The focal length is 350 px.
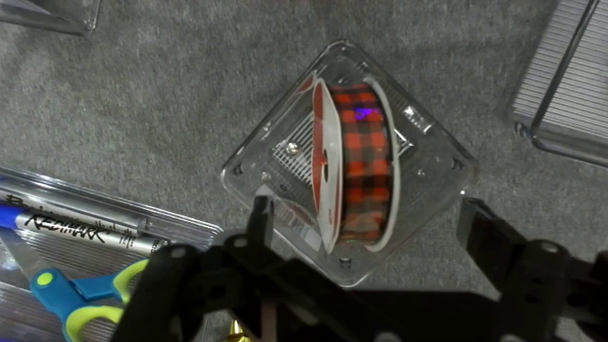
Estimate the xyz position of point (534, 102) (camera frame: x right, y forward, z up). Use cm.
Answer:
(15.3, 23.3, 4.7)

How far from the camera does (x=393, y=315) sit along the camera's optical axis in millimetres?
82

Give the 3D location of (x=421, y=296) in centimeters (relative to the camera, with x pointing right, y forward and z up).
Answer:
(3.2, 9.4, -3.3)

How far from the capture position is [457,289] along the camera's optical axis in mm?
275

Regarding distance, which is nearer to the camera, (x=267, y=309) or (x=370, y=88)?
(x=267, y=309)

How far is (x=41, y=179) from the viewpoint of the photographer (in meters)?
0.285

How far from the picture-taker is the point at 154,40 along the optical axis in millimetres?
248

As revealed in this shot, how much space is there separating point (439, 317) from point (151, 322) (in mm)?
69

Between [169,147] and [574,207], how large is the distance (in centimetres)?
30.1

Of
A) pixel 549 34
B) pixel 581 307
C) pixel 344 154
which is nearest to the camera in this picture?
pixel 581 307

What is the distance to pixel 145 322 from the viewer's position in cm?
8.0

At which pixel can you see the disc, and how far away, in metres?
(358, 164), 0.153 metres

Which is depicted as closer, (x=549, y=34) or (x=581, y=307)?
(x=581, y=307)

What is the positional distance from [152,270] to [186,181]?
18.4cm

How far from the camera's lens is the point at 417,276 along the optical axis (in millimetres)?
276

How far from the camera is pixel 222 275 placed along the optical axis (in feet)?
0.364

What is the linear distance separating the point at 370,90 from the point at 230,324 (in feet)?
0.773

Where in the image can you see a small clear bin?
[429, 159]

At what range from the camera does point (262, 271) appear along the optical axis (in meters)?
0.093
